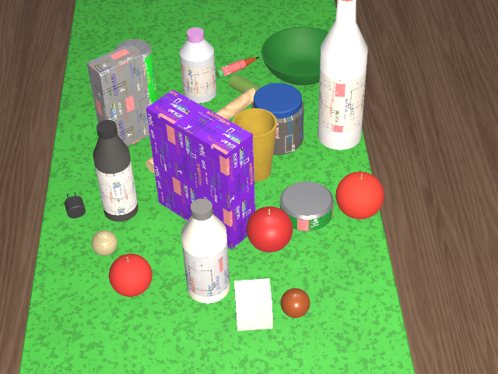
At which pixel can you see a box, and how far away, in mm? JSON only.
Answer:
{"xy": [121, 92], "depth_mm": 1522}

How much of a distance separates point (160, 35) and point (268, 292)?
740 millimetres

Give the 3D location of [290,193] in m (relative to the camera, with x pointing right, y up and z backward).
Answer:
(0.066, -0.011, -1.459)

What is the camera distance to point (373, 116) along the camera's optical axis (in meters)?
2.907

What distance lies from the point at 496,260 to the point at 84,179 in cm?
133.3

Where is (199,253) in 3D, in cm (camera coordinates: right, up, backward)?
(-6.9, -9.2, -127.3)

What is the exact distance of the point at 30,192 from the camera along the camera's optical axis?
2700 millimetres

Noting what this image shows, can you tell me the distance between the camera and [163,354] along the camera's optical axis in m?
1.286

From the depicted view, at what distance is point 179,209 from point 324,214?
0.765 ft

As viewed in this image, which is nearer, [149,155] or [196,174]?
[196,174]

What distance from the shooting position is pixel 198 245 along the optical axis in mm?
1265

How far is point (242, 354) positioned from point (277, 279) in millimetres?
144

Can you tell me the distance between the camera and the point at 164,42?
1.824m

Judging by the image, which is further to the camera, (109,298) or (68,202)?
(68,202)

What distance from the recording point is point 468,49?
314.9 cm

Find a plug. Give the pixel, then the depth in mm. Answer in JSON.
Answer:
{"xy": [75, 206], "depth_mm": 1464}

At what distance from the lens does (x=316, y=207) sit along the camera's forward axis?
4.708 feet

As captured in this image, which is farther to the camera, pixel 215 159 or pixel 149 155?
pixel 149 155

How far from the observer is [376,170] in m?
2.729
